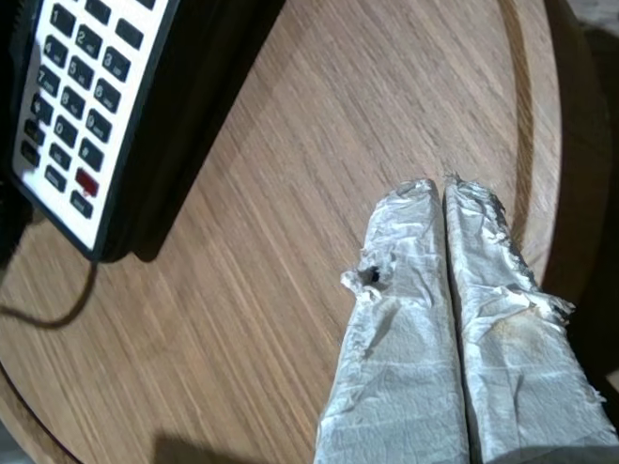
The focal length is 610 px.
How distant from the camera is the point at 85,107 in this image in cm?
28.9

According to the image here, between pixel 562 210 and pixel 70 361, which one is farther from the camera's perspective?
pixel 70 361

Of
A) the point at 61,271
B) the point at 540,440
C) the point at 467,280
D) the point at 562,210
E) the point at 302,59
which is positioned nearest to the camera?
the point at 540,440

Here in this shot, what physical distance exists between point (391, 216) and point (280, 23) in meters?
0.194

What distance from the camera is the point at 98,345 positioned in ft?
1.163

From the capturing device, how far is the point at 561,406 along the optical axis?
73 millimetres

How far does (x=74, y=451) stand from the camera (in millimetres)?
370

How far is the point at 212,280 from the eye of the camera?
0.308 metres

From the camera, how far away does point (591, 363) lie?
771mm

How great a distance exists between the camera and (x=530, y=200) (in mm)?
215

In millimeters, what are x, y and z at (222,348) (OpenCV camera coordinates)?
(-42, 58, 307)

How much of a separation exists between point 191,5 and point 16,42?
0.110 m

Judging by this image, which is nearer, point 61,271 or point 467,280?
point 467,280

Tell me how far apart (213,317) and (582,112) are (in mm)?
195

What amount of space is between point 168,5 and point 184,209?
10.4cm

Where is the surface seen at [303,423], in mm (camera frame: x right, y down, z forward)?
(-2, 88, 281)

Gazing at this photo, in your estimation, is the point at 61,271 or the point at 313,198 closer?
the point at 313,198

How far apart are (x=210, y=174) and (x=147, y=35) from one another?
7.2cm

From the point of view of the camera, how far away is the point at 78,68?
28.5cm

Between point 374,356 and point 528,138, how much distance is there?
0.528 ft

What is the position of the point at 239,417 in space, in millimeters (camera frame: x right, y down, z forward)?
(-34, 91, 303)

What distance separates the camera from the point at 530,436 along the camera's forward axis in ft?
0.229

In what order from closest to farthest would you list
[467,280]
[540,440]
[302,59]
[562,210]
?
[540,440] → [467,280] → [562,210] → [302,59]
